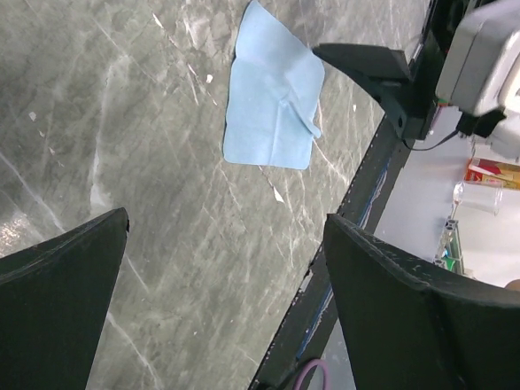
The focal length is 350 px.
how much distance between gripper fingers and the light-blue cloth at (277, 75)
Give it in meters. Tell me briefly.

Looks like 0.213m.

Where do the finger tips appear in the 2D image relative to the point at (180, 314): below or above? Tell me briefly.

In the 2D image, the finger tips are above the point at (180, 314).

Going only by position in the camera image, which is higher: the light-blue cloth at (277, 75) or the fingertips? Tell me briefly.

The light-blue cloth at (277, 75) is higher in the camera image.

